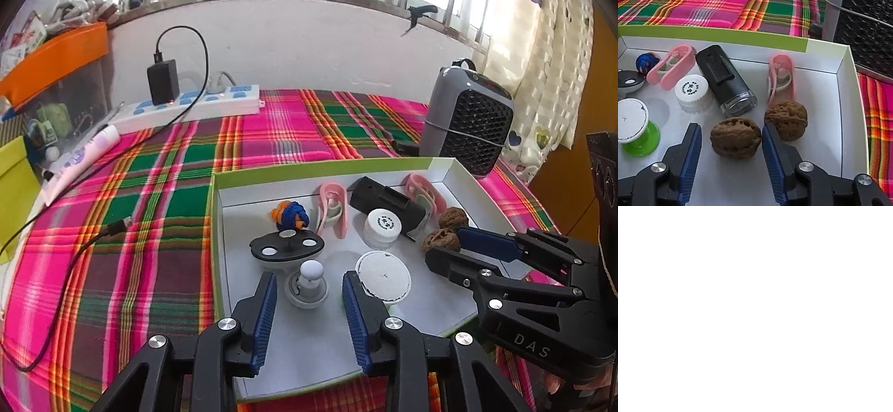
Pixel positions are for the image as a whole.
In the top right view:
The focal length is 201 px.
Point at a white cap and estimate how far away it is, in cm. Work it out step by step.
Location: (692, 92)
Edge pixels: (685, 75), (700, 112)
Apparent size = sqrt((700 - 685)^2 + (112 - 75)^2) = 40 px
Actual size: about 3.1 cm
Depth = focal length * actual size / apparent size = 201 * 3.1 / 40 = 15.6 cm
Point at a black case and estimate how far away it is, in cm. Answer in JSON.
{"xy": [725, 78], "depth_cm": 14.8}
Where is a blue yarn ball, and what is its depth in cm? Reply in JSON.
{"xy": [647, 60], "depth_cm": 17.9}
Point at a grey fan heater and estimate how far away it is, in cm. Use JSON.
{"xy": [891, 6], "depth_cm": 11.0}
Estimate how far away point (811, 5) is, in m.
0.268
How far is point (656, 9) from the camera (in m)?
0.286
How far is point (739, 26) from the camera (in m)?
0.234
